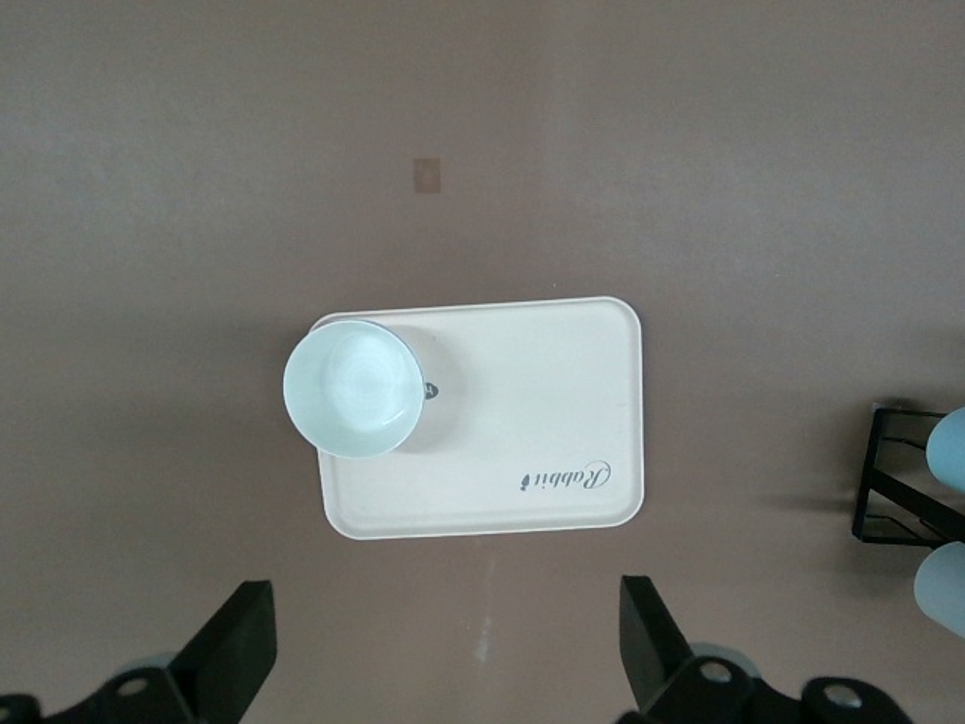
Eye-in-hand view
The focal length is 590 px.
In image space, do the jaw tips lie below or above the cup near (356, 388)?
In the picture, the jaw tips are below the cup near (356, 388).
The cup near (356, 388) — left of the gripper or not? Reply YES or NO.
YES.
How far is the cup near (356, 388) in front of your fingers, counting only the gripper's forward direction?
It's 0.377 metres.
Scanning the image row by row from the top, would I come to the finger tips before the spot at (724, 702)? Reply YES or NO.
YES.
